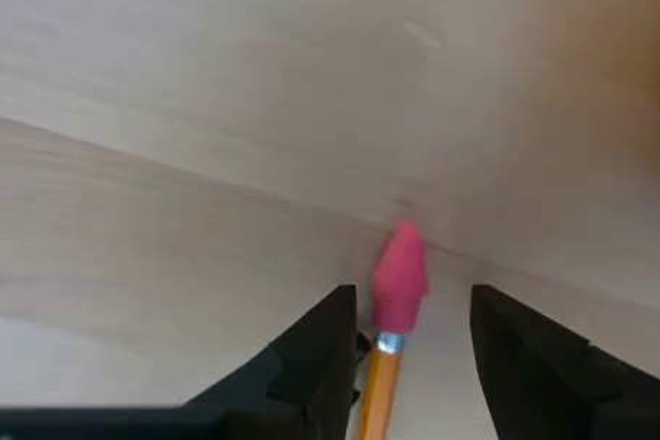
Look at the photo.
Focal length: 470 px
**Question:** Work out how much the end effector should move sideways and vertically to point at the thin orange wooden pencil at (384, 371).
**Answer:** 0.010 m to the left; 0.018 m down

